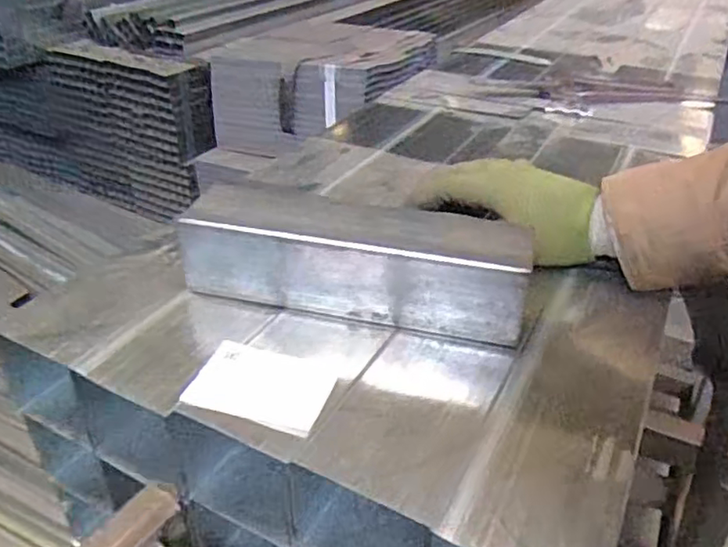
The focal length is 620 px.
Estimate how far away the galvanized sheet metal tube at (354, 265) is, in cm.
43.0
